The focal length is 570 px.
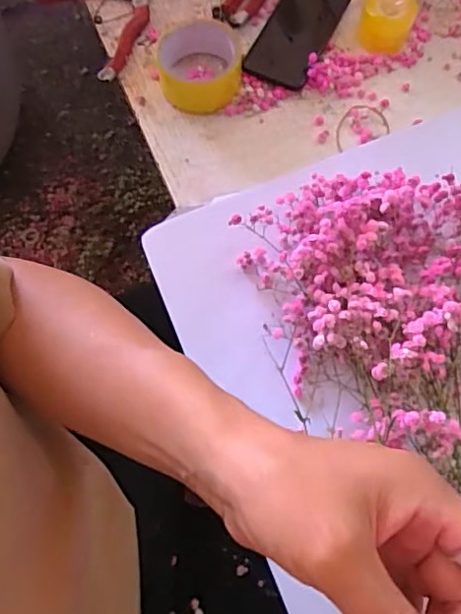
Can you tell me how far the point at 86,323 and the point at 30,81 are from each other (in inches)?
50.16

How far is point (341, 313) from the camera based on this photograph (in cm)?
47.1

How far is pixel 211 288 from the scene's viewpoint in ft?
1.861

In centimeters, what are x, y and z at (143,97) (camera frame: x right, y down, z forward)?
(-10.0, -24.0, 62.9)

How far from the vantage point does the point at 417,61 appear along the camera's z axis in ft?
2.089

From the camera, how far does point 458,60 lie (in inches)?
25.19

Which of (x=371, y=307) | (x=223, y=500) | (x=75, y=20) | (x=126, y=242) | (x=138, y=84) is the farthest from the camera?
(x=75, y=20)

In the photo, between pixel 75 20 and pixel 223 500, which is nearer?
pixel 223 500

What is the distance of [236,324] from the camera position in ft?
1.850

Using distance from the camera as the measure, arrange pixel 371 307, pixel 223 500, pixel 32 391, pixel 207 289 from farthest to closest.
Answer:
pixel 207 289, pixel 371 307, pixel 32 391, pixel 223 500

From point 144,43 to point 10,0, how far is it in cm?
112.9

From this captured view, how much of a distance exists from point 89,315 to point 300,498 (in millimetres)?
179

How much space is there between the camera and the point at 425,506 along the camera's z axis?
0.770 feet

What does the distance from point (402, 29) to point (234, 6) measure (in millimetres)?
198

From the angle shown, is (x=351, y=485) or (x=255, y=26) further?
(x=255, y=26)

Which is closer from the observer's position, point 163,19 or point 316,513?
point 316,513

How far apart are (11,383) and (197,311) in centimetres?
23.2

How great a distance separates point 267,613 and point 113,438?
32.1 cm

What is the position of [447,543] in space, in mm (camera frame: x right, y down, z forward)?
(87, 94, 235)

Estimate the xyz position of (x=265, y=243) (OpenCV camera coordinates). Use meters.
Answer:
(0.034, -0.062, 0.541)

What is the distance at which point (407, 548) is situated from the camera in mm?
249

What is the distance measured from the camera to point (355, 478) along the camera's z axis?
0.238 meters

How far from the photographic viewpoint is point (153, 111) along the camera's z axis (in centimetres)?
62.2
